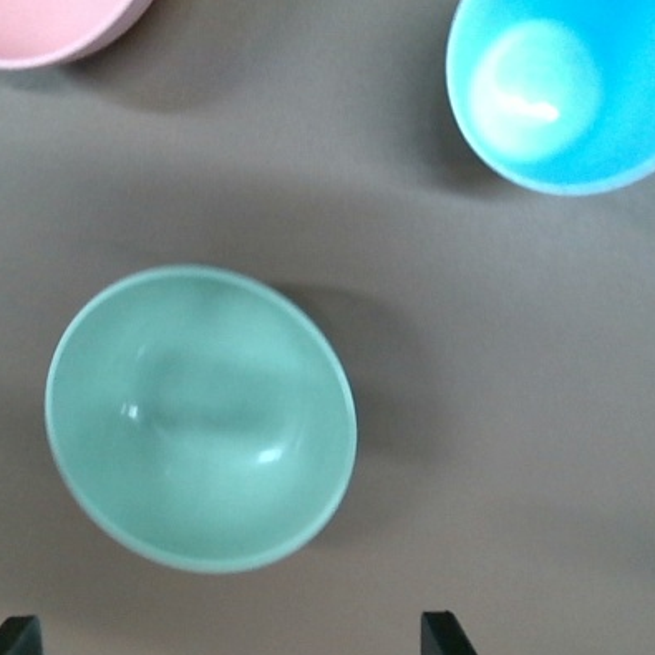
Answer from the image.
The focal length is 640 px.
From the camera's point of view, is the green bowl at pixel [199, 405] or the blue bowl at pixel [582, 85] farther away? the green bowl
